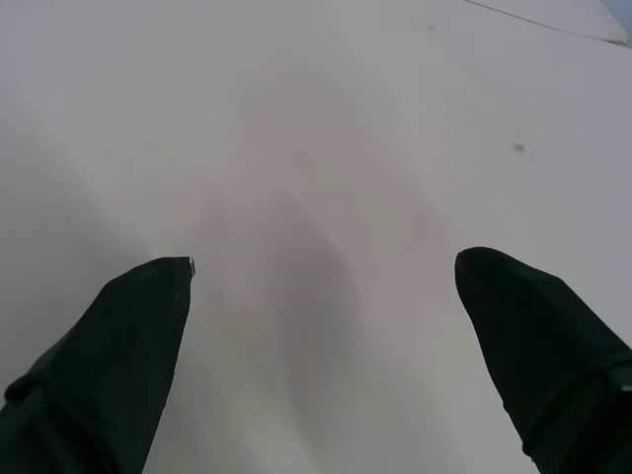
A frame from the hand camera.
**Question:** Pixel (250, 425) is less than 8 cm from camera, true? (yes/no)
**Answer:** no

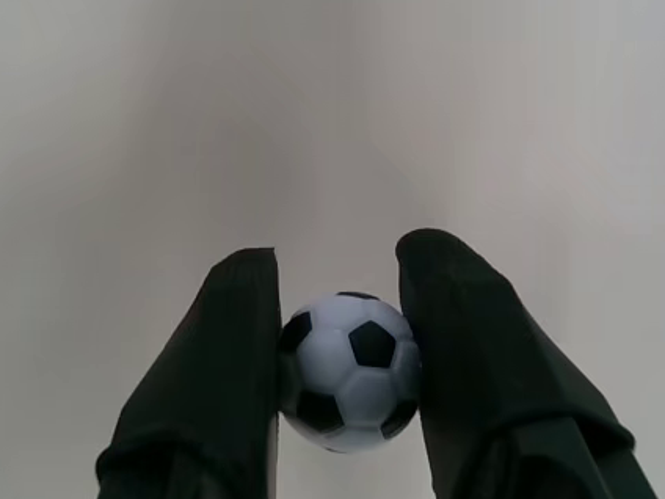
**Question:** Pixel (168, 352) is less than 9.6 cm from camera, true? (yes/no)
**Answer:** yes

